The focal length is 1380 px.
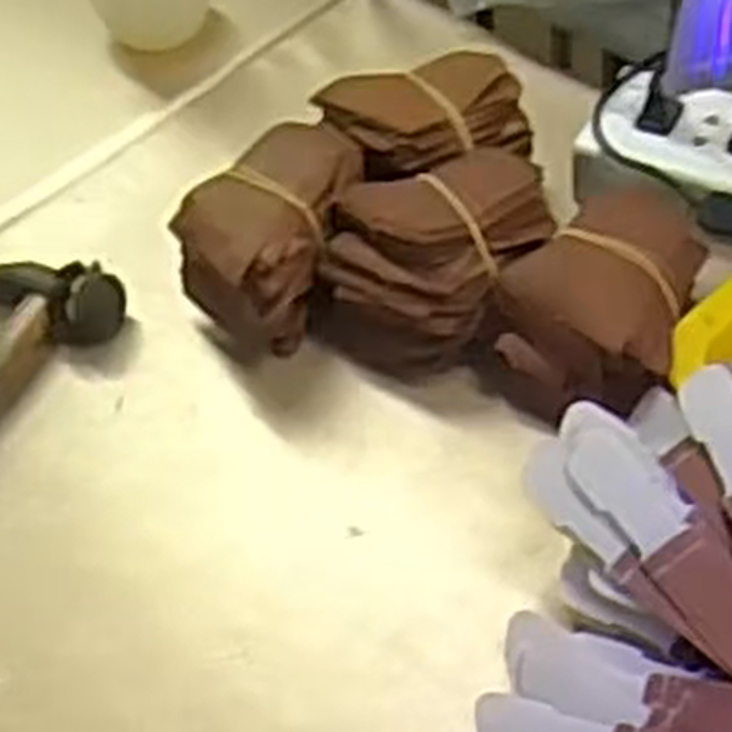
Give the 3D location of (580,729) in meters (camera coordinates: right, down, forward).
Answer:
(0.081, 0.137, 0.507)

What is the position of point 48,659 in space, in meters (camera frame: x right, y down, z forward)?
(-0.132, 0.123, 0.579)

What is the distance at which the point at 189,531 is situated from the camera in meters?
0.611

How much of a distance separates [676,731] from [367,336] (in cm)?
25.1

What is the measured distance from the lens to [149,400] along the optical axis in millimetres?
666

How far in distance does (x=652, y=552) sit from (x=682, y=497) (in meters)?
0.026

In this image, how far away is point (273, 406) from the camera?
65.6 centimetres

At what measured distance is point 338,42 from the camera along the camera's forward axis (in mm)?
835

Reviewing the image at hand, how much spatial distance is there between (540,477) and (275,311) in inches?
6.51

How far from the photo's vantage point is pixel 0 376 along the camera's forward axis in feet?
2.211

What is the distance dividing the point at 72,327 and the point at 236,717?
0.225 metres

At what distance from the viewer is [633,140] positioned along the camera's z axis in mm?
690

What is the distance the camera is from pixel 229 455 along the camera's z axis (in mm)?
638

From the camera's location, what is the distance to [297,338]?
0.667 metres

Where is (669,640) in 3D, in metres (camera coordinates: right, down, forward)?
(0.116, 0.105, 0.515)

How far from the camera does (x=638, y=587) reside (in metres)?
0.516
